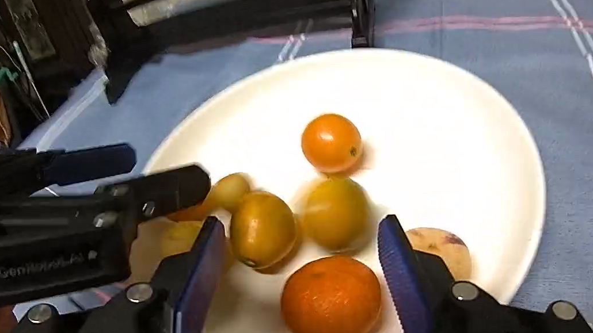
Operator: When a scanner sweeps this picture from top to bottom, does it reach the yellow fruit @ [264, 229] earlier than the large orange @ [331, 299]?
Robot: yes
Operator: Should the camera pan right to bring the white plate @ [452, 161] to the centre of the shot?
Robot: yes
